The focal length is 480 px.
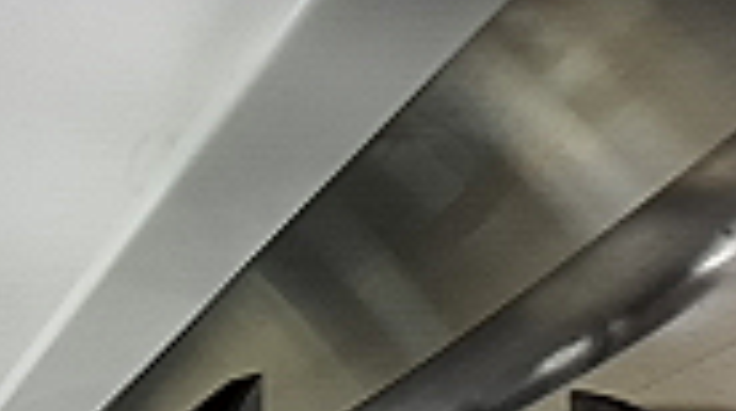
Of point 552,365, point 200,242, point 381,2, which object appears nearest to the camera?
point 381,2

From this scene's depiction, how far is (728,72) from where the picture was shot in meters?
0.133

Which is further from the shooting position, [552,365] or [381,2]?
[552,365]

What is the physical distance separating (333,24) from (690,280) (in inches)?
4.57

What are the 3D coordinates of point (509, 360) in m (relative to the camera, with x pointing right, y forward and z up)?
(0.046, 0.163, -0.051)

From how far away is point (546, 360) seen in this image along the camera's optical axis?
15.5 cm

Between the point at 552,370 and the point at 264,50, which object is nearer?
the point at 264,50

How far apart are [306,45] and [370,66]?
20mm

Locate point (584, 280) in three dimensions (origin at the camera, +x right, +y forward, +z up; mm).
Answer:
(66, 154, -23)

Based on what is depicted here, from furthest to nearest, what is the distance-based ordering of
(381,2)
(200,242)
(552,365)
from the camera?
(200,242)
(552,365)
(381,2)

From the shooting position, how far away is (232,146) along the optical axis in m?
0.151

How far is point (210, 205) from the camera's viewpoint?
0.166 m

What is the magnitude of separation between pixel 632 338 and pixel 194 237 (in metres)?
0.146

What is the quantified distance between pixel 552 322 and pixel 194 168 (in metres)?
0.124

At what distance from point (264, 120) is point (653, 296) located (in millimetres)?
121

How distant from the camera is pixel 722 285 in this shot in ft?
0.427

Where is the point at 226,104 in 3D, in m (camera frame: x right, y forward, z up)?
(-0.043, 0.142, 0.031)

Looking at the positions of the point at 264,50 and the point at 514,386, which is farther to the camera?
the point at 514,386

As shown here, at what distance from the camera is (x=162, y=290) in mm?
193

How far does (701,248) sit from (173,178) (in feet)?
0.512

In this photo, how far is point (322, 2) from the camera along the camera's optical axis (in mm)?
125

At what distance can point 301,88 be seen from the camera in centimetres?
13.9

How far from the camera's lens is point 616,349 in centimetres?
14.7
